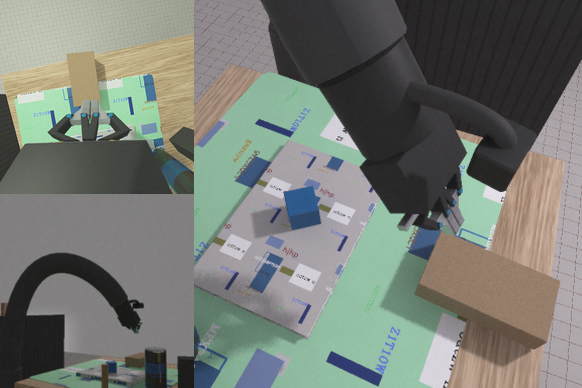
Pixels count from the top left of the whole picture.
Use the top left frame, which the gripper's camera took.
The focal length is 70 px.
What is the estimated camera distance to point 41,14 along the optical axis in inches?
41.83

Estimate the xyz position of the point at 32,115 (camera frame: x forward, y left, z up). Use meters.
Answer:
(0.234, 0.202, -0.058)

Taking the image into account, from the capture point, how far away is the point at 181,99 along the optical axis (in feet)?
0.86

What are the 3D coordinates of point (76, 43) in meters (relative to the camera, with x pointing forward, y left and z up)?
(1.089, 0.291, 0.781)

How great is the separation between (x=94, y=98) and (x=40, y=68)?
7.81 inches

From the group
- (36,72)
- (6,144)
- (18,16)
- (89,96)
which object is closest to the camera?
(89,96)

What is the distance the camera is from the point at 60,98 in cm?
23.8

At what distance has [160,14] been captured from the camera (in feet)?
3.78

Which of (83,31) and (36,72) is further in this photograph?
(83,31)

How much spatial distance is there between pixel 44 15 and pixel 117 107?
5.467 feet

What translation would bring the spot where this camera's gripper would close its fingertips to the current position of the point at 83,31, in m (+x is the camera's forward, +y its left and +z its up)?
(0.994, 0.198, 0.959)

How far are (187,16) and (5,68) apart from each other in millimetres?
2844

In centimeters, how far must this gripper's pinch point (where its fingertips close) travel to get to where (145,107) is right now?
23.1

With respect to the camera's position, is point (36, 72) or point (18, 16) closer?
point (36, 72)

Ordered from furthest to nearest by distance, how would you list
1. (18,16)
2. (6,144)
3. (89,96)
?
(18,16)
(6,144)
(89,96)

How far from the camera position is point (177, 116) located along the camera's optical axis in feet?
0.85

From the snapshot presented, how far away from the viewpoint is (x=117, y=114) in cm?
24.7

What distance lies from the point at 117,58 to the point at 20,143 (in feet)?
1.35

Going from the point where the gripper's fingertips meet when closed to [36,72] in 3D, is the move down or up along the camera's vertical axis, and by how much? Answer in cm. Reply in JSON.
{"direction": "up", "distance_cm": 8.4}

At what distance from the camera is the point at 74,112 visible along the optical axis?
240 mm

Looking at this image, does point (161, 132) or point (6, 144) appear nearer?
point (161, 132)

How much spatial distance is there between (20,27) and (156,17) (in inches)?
78.99

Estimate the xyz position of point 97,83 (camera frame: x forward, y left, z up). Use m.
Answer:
(0.205, 0.000, 0.036)

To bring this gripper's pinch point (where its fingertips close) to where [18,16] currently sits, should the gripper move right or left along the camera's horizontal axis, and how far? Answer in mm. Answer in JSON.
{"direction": "left", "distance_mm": 1088}

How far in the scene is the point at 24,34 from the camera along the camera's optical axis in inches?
41.40

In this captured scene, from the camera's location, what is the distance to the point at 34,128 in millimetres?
234

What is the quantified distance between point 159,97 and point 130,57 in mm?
170
